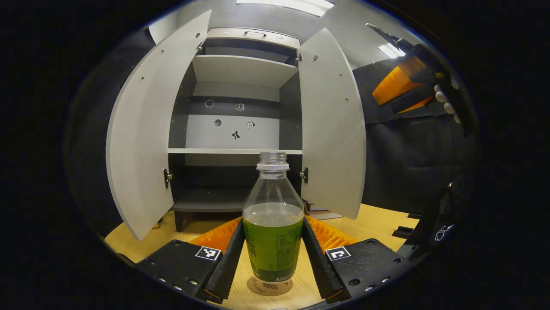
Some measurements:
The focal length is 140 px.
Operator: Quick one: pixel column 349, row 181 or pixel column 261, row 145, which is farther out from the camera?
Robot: pixel column 261, row 145
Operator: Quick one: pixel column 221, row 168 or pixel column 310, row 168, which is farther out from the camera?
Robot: pixel column 221, row 168
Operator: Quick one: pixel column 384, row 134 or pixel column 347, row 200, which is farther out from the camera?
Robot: pixel column 384, row 134
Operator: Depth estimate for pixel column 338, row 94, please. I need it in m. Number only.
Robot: 0.301
